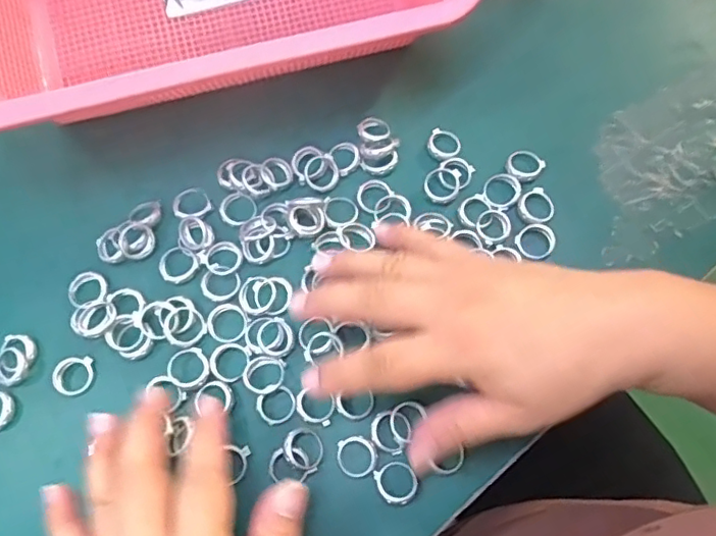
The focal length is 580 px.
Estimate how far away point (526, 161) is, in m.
0.342
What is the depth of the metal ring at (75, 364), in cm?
31.0
